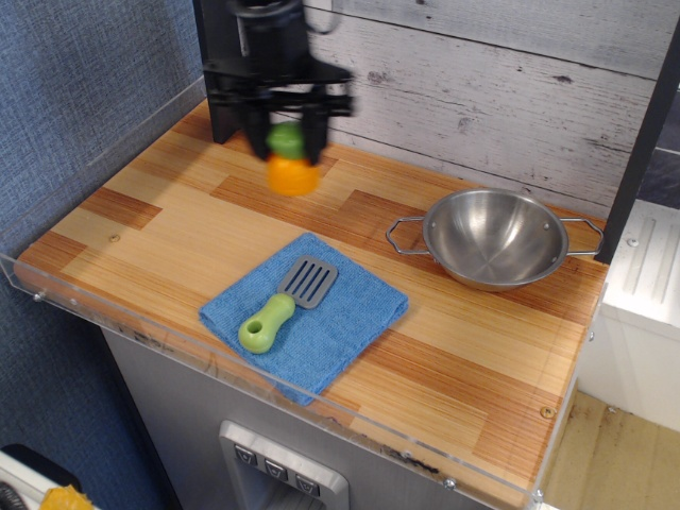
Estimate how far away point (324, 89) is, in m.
0.424
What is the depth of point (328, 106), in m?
0.427
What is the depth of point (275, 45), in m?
0.398
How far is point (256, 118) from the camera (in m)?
0.448
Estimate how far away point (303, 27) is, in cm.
42.0
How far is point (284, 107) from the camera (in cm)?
43.8
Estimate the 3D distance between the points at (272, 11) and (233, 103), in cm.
7.4
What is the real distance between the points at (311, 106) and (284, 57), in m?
0.036
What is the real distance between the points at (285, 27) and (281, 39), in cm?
0.8
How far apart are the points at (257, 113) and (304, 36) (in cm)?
6.1
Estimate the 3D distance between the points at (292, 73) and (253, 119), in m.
0.048
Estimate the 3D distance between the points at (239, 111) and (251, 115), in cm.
0.8
